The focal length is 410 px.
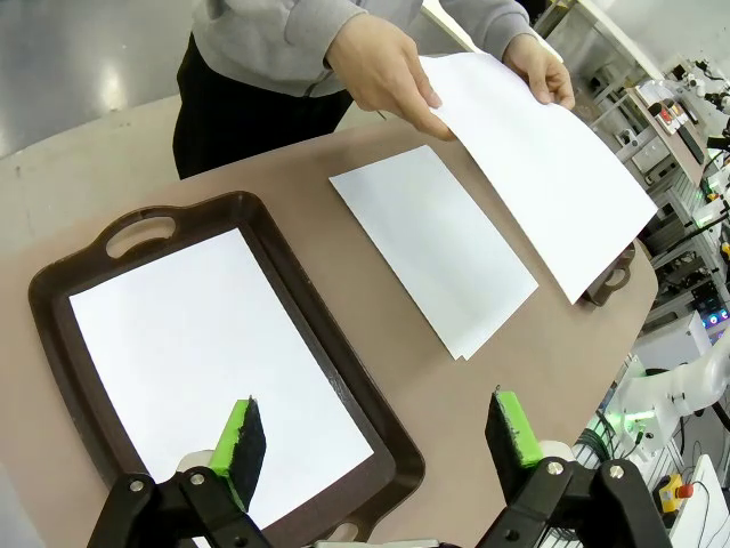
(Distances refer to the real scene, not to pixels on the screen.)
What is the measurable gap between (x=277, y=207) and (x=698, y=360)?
2.852 ft

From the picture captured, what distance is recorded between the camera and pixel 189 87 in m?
0.61

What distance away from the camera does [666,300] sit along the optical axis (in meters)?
1.94

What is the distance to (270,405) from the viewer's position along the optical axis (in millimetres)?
397

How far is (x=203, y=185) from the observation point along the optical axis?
1.561ft

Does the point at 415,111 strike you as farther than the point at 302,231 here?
No

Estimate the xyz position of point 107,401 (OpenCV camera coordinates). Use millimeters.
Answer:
(-246, 121, 332)

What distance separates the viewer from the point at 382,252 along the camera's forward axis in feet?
1.76

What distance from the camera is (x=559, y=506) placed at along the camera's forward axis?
0.270 feet

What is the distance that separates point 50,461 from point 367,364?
36.3 centimetres

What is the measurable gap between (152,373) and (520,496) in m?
0.37

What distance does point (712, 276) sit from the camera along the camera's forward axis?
153.5cm

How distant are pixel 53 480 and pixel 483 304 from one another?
0.57 meters

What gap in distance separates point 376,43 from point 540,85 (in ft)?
0.70

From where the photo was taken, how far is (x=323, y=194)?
1.771 ft

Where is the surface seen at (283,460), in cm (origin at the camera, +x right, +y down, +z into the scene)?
(-7.9, 18.4, 37.8)

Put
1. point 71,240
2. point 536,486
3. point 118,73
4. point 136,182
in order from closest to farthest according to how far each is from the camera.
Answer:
point 536,486 → point 71,240 → point 136,182 → point 118,73

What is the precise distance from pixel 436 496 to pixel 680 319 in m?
2.05

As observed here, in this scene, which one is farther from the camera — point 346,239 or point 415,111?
point 346,239

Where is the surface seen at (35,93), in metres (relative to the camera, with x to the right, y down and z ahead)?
(-1.495, -0.837, 1.311)

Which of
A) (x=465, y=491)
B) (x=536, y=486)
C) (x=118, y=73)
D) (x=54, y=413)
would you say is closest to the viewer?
(x=536, y=486)

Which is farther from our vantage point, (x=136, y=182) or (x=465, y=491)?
(x=136, y=182)

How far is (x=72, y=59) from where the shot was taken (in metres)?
1.46
